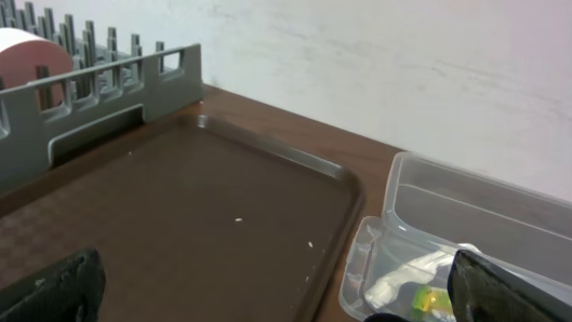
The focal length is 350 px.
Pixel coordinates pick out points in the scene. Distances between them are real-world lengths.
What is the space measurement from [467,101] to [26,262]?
0.57 metres

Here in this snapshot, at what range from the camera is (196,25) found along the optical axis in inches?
25.66

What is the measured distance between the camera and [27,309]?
66 mm

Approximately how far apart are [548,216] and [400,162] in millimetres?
144

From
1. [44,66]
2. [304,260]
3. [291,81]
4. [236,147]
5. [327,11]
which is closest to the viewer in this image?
[304,260]

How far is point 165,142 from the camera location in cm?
46.8

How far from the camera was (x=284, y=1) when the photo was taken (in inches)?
22.67

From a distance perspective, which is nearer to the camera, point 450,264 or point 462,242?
point 450,264

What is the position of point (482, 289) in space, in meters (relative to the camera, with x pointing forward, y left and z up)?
(0.084, -0.046, -0.030)

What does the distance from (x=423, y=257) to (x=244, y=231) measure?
169 millimetres

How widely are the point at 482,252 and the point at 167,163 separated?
1.171ft

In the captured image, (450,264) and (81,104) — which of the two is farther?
(81,104)

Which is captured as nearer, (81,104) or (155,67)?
(81,104)

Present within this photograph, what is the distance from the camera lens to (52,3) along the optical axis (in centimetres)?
76.4

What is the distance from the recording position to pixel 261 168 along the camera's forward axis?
0.45 m

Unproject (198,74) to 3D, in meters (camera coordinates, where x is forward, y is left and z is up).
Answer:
(0.595, 0.151, 0.150)

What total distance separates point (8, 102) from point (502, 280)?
39.5 centimetres

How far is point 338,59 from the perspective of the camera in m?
0.58

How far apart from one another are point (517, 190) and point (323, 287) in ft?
0.65

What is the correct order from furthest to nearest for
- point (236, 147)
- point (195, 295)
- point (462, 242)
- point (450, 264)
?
point (236, 147) → point (462, 242) → point (195, 295) → point (450, 264)

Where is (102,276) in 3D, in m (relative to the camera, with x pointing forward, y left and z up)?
(0.097, 0.052, -0.032)

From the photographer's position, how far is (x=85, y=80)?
0.39 meters

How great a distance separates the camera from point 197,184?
1.307 feet
